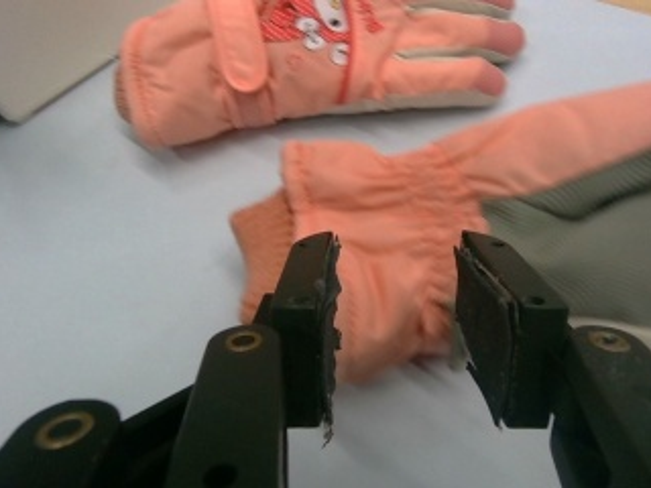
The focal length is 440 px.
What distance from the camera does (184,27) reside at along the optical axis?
219 mm

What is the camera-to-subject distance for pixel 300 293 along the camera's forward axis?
7.9 centimetres

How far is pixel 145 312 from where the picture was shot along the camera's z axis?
0.647 ft

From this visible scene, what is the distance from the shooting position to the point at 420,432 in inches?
5.99

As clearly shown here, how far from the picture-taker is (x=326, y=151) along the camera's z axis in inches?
7.09

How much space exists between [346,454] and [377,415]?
0.65 inches

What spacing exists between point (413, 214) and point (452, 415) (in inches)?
2.94

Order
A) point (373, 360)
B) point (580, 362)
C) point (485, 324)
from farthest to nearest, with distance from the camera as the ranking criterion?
1. point (373, 360)
2. point (485, 324)
3. point (580, 362)

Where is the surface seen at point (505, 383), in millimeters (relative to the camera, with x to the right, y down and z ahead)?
(31, 24, 74)

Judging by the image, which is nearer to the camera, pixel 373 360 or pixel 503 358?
pixel 503 358

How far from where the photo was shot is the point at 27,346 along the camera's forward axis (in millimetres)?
198

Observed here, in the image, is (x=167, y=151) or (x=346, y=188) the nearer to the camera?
(x=346, y=188)

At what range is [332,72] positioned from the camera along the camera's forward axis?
0.207 meters

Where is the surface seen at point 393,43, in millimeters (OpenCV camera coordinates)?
(33, -98, 213)

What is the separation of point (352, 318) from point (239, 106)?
0.441 ft

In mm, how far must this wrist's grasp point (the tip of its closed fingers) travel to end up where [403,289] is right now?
33

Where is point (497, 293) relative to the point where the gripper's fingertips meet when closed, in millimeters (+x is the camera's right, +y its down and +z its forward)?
(14, 3, -33)

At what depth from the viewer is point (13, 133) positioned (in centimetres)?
27.6

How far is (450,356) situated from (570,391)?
0.326 feet

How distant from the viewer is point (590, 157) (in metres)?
0.166

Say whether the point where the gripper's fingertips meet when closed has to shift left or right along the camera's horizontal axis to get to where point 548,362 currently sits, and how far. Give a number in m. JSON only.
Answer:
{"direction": "right", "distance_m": 0.020}

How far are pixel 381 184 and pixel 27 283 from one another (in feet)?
0.561

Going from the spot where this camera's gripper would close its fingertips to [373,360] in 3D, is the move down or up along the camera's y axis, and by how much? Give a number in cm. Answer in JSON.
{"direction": "down", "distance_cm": 3.0}

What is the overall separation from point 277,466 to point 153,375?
0.493ft

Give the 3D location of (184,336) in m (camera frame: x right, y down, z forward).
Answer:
(-0.058, 0.038, 0.188)

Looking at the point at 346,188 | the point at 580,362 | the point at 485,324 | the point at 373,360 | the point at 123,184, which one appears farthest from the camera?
the point at 123,184
